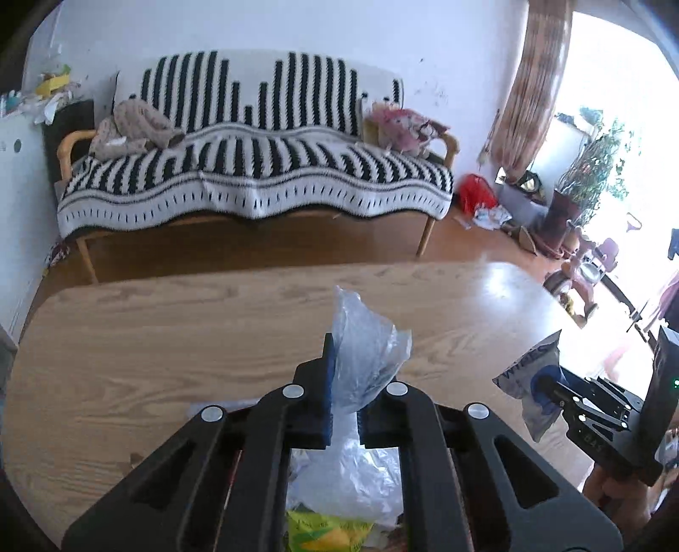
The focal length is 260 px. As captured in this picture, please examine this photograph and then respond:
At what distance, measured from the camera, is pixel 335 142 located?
3.531ft

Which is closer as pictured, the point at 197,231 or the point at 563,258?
the point at 197,231

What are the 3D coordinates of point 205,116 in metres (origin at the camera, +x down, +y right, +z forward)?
(-0.745, -0.630, 0.928)

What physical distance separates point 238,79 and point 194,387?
1.306 meters

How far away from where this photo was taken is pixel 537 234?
6.437 feet

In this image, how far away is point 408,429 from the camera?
0.064 metres

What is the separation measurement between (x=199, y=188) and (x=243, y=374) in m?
0.657

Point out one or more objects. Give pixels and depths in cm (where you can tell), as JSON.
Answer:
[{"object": "crumpled clear plastic bag", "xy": [364, 352]}, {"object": "yellow-green wrapper", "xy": [322, 530]}, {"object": "striped sofa", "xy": [254, 178], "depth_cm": 74.9}, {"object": "wooden table", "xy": [169, 339], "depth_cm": 27.9}, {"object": "snack bag", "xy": [530, 374]}]

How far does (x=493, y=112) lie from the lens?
1.655 metres

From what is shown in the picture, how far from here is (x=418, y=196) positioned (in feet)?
3.316

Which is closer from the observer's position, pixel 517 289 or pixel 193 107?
pixel 517 289

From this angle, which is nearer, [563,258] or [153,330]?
[153,330]

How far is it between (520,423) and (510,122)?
2383 mm

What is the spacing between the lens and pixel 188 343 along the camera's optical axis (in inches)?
11.18

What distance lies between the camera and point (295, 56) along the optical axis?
96.5cm

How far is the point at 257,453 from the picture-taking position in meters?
0.051

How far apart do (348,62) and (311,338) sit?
1444 millimetres

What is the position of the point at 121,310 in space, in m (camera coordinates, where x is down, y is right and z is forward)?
(0.051, -0.327, 0.285)
